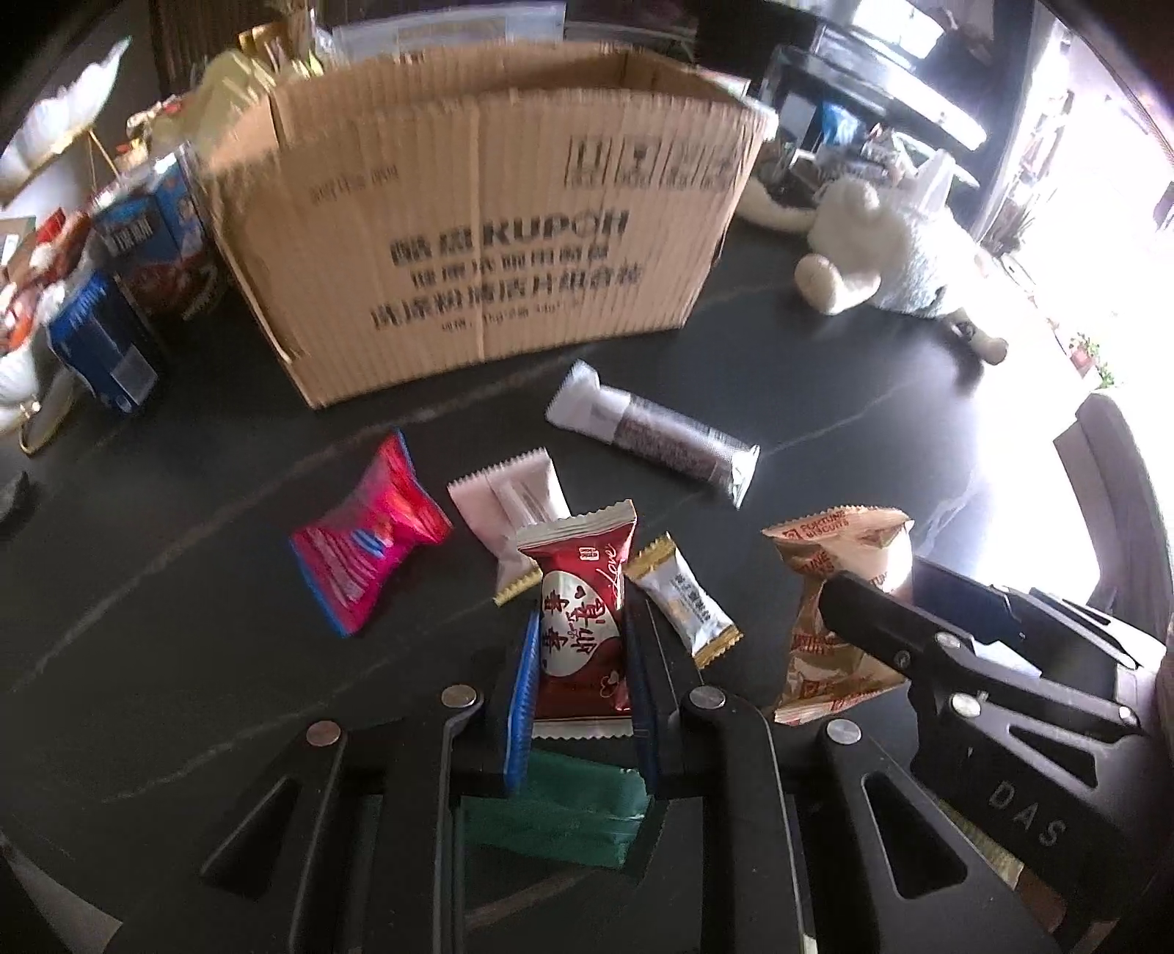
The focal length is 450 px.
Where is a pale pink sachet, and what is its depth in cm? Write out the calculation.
Location: (513, 507)
Edge pixels: (481, 541), (566, 504)
Span in pixels = √((566 - 481)² + (541 - 504)²) = 93 px
Real span ≈ 4.0 cm
Depth = focal length × real span / span in pixels = 450 × 4.0 / 93 = 19.4 cm
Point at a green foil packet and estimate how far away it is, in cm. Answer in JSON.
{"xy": [554, 812], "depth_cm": 14.9}
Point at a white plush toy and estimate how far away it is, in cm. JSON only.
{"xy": [888, 254], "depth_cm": 27.6}
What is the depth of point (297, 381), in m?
0.191
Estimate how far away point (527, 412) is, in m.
0.233
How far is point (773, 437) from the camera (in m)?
0.247
